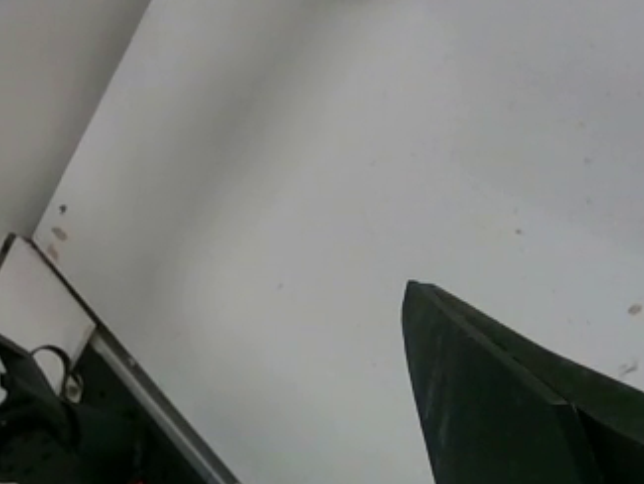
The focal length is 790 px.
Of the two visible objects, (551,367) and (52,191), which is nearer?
(551,367)

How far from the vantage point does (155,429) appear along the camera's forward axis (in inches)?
21.73

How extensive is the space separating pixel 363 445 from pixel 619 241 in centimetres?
17.1

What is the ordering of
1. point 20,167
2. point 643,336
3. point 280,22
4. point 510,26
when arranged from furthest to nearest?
point 20,167 → point 280,22 → point 510,26 → point 643,336

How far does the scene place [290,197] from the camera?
53.4 cm

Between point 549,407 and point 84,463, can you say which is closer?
point 549,407

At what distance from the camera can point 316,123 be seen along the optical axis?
21.16 inches

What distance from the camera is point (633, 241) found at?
384mm

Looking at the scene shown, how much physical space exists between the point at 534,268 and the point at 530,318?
2.5 cm

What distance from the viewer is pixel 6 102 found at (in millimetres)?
712

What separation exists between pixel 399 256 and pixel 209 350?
0.524ft

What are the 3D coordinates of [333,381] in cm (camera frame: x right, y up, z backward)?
(0.6, -8.1, -46.9)

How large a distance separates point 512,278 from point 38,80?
0.511 meters

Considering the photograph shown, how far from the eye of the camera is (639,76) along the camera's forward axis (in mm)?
404

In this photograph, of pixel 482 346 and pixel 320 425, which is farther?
pixel 320 425

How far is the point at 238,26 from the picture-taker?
2.045ft

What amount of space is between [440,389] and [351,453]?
330 mm

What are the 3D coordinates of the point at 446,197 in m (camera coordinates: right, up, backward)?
(0.069, 0.026, -0.455)

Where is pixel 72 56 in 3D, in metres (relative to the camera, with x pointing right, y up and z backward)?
(-0.245, 0.182, -0.737)

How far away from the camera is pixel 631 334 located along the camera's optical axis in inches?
14.73

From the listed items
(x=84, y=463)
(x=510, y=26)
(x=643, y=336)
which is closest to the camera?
(x=643, y=336)

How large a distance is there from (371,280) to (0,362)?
231 millimetres

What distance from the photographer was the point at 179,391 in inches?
21.75
